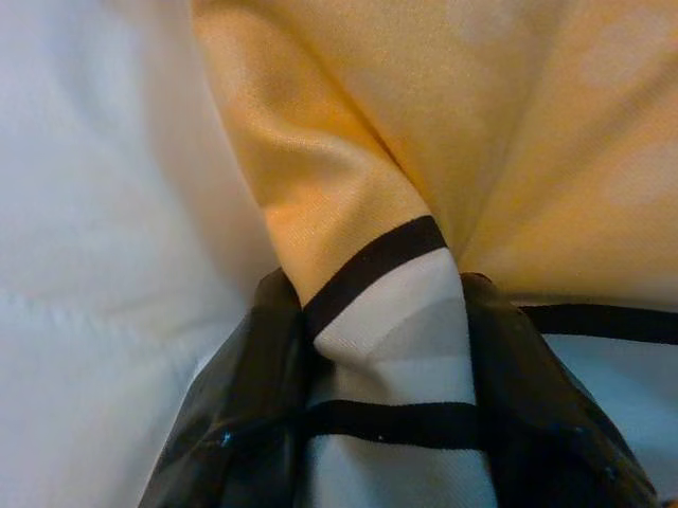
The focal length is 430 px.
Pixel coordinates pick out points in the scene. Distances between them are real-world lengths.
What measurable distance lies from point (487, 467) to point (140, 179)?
0.266 feet

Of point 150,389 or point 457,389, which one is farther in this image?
point 150,389

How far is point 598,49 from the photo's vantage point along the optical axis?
0.253 feet

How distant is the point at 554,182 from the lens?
0.083m

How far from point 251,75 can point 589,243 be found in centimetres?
6.8

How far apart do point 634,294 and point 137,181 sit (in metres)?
0.101

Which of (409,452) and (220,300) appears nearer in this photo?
(409,452)

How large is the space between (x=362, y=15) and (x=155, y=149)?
49mm

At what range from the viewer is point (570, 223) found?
0.083 metres

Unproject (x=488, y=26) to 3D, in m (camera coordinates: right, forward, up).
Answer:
(0.024, 0.070, 0.037)

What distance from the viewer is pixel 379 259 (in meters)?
0.067

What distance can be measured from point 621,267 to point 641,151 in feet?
0.071

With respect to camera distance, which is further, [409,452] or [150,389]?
[150,389]

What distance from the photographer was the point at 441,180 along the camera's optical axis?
79 millimetres

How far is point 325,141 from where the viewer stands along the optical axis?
0.225 feet

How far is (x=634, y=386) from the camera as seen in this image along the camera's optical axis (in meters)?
0.087

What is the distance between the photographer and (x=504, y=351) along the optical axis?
62mm

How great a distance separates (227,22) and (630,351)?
9.7 cm

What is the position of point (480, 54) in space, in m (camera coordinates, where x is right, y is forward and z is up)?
(0.023, 0.072, 0.033)

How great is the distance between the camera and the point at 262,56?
7.0 cm

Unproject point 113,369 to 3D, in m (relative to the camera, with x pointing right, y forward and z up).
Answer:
(-0.043, 0.083, -0.022)
